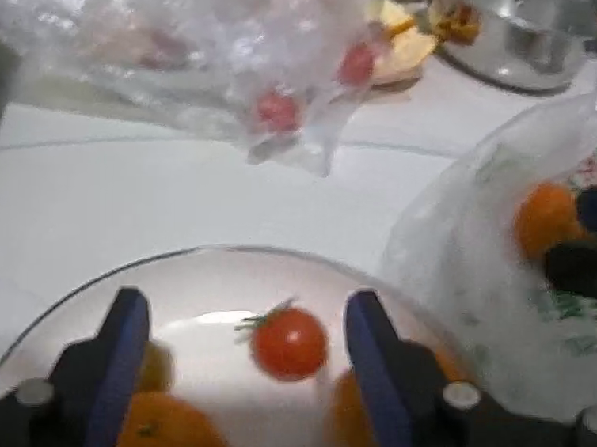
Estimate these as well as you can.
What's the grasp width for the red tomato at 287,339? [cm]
2.7 centimetres
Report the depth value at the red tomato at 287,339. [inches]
6.4 inches
